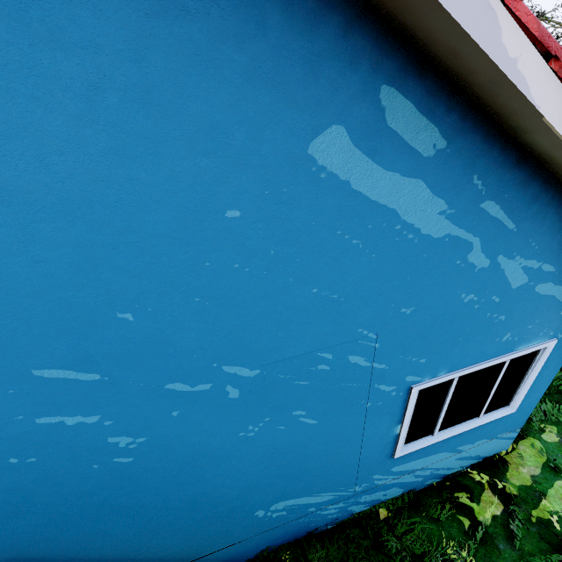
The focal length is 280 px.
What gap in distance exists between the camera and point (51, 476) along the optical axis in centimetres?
209

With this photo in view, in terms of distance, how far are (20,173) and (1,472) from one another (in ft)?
6.90

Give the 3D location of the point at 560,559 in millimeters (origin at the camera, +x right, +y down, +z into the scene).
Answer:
(3750, 3738, 3768)

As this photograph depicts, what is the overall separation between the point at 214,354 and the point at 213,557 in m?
3.45

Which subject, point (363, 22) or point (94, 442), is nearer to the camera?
point (363, 22)

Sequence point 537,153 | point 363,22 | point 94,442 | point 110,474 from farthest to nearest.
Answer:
point 110,474 > point 94,442 > point 537,153 > point 363,22

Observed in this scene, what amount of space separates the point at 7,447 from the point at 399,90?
3.22 metres

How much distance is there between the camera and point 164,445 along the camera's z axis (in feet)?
7.50

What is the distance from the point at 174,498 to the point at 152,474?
503 millimetres

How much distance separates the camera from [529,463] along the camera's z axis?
15.8ft

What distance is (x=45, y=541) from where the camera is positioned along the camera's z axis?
245 cm

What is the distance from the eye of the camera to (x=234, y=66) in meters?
1.22

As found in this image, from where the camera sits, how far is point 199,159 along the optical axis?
4.44 feet

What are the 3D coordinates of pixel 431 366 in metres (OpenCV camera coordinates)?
(1.54, 0.87, 2.87)

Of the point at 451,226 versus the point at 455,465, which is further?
the point at 455,465

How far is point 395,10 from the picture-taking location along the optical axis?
122 cm

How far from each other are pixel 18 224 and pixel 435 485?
6116 mm

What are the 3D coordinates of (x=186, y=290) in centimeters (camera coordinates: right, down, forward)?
(-56, 5, 167)

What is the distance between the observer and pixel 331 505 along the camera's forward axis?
3.87m

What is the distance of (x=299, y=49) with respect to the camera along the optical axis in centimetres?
126

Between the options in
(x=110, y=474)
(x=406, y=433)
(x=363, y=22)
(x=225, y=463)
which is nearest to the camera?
(x=363, y=22)

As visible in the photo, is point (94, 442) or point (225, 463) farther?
point (225, 463)

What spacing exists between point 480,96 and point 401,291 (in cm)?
129
